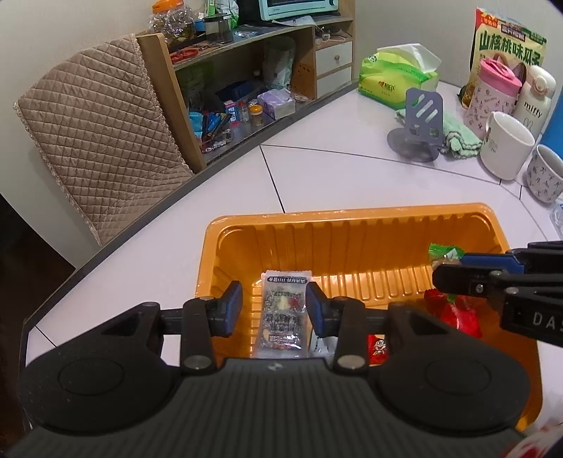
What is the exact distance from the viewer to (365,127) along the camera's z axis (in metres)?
0.395

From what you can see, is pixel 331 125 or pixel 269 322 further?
pixel 331 125

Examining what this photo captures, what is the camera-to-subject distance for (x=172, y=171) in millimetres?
903

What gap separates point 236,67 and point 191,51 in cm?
51.2

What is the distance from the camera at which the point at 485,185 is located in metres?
0.297

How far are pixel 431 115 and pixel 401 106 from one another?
132 millimetres

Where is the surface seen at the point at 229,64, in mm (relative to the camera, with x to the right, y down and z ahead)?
(-211, -735, 1051)

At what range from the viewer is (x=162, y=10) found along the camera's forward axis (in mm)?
606

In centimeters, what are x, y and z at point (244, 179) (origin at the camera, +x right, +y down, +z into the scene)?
(-4.0, -5.7, 34.3)

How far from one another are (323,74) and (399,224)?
101.0 centimetres

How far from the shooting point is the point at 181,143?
2.799 feet

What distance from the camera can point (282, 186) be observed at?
32.9 centimetres

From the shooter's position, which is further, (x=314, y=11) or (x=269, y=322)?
(x=314, y=11)

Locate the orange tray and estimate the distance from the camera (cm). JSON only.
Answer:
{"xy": [352, 226], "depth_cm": 20.8}

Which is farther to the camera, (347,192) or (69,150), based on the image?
(69,150)

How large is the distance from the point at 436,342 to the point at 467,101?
0.604 meters

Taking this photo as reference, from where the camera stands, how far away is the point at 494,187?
293 millimetres

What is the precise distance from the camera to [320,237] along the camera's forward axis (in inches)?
8.54
